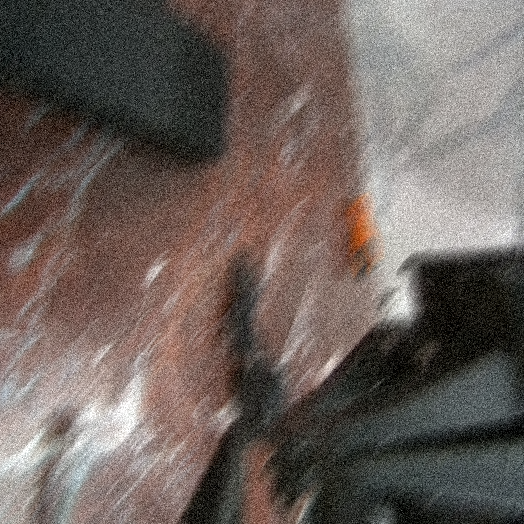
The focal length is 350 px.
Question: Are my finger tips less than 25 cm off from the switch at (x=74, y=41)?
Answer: yes

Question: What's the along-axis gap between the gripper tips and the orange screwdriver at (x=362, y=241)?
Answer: about 37 cm

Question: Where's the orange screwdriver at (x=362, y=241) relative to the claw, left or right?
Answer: right

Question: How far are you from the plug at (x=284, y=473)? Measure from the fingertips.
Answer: about 1 cm

